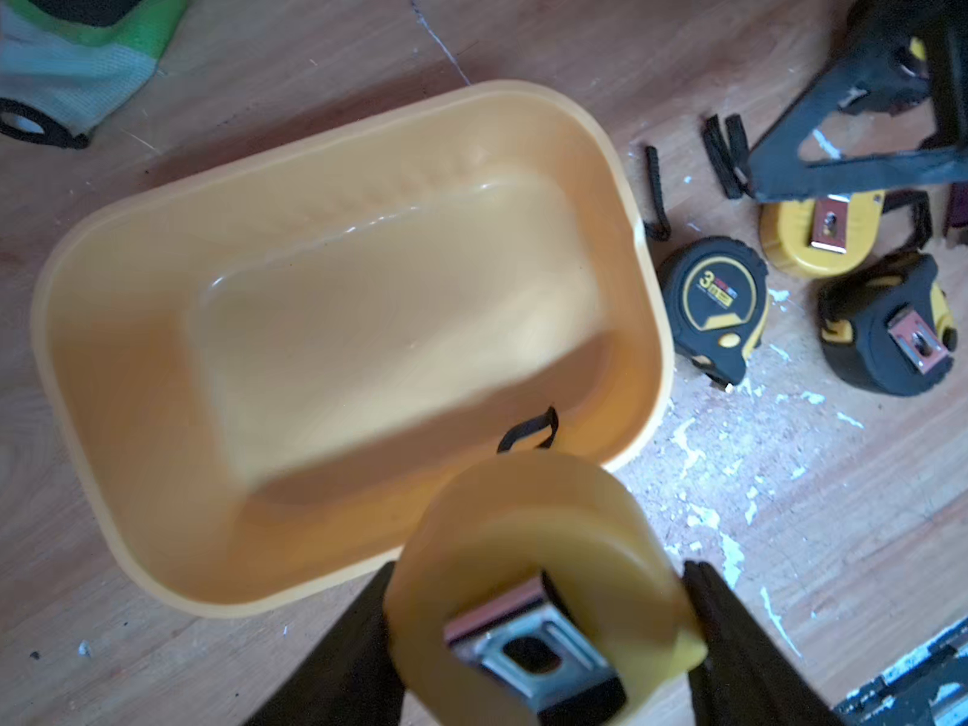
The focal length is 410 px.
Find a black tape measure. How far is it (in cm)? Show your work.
Position in the image: (885, 316)
Edge pixels: (867, 268), (908, 395)
Span in pixels = √((908 − 867)² + (395 − 268)²) = 133 px
True span ≈ 7.3 cm
Depth = focal length × true span ÷ span in pixels = 410 × 7.3 ÷ 133 = 22.5 cm
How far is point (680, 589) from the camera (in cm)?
7.8
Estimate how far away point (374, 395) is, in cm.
23.2
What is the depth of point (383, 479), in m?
0.23
